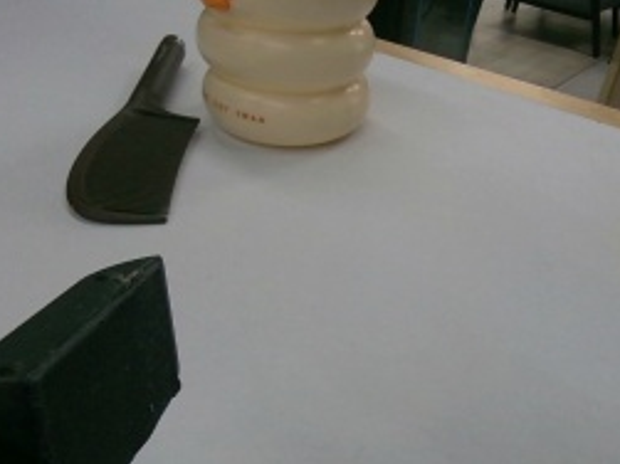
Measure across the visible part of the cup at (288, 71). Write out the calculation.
Physical size ≈ 8.9 cm
Endpoints: (208, 71), (366, 71)
Size in the image = 366 - 208 = 158 px
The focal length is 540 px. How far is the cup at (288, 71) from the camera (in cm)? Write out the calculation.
Distance = focal length * physical size / size in the image = 540 * 8.9 / 158 = 30.4 cm
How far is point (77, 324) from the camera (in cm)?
7.1
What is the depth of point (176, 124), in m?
0.31
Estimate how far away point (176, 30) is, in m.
0.47
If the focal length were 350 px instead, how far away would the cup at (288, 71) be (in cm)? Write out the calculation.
Distance = focal length * physical size / size in the image = 350 * 8.9 / 158 = 19.7 cm
